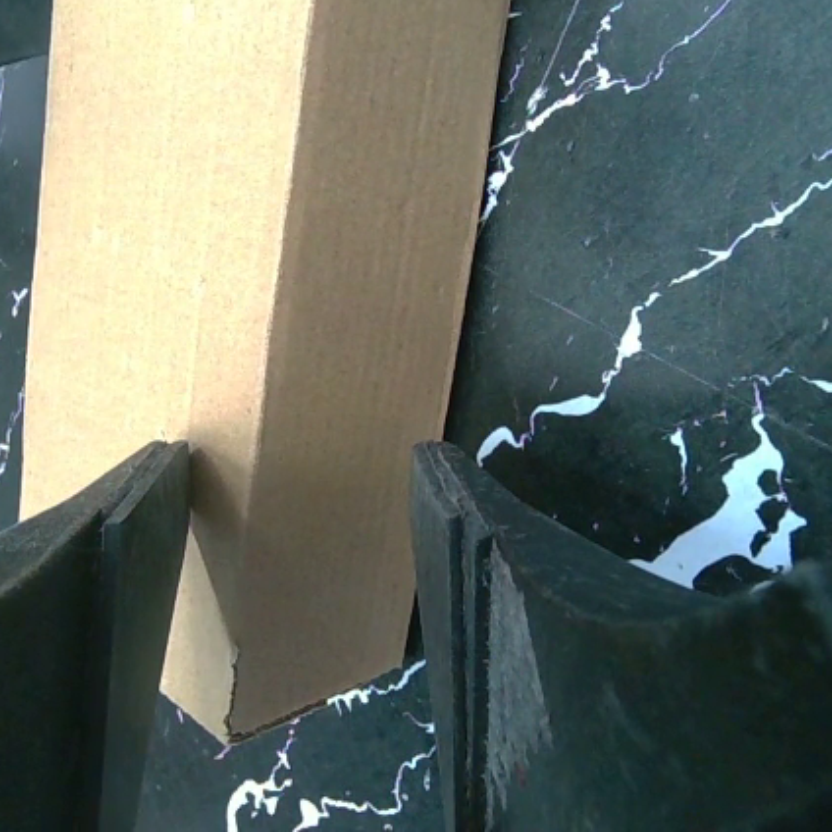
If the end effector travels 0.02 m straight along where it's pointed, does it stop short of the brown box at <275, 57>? Yes.
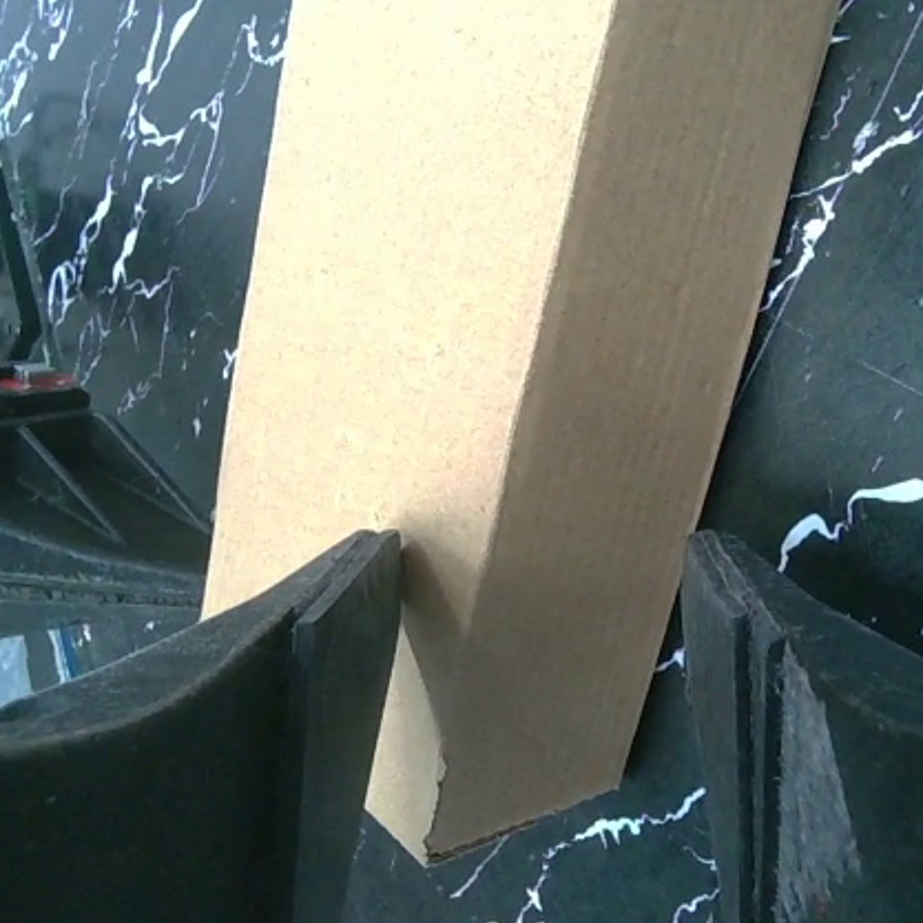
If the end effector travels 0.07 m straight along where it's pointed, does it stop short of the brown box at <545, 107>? No.
